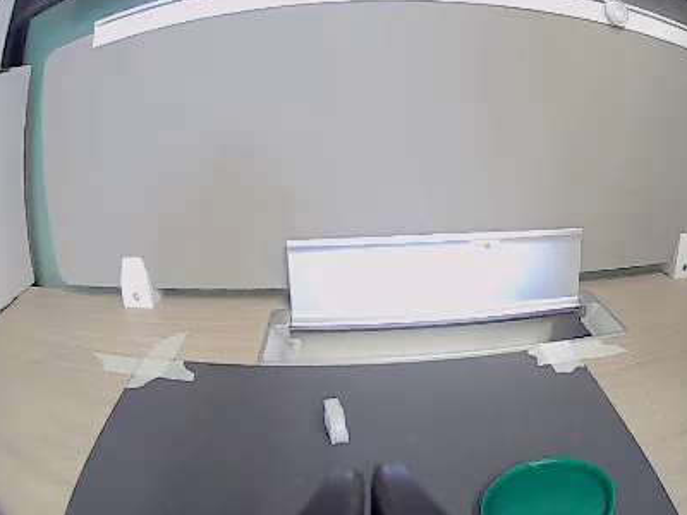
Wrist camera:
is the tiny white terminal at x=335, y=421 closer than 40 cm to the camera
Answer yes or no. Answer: yes
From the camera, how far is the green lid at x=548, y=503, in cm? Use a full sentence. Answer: The range from the camera to the green lid at x=548, y=503 is 21.9 cm.
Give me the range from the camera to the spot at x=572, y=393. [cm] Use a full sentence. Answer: The spot at x=572, y=393 sits 32.5 cm from the camera.
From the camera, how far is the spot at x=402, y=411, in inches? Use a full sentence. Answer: The spot at x=402, y=411 appears at a camera distance of 13.3 in.
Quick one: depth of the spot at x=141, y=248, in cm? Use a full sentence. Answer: The spot at x=141, y=248 appears at a camera distance of 50.0 cm.
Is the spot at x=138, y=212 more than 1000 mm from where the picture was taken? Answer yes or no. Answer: no
